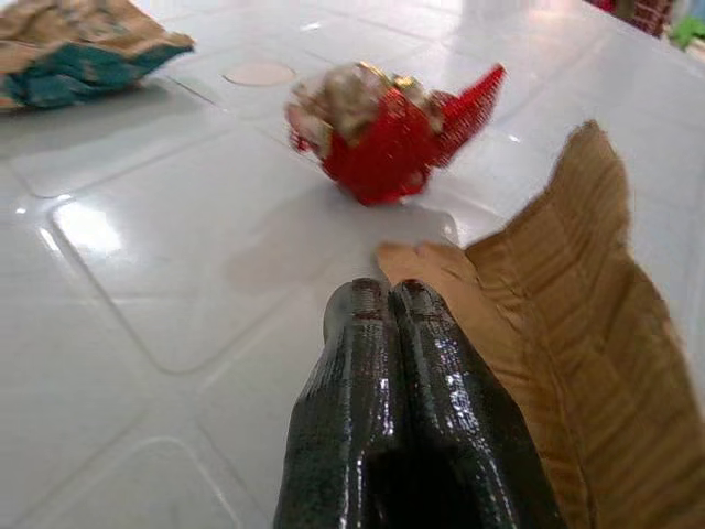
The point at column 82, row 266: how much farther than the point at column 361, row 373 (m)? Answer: 0.089
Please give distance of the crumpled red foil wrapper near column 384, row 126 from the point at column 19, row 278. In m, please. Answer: 0.136
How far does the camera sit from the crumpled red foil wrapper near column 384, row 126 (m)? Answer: 0.164
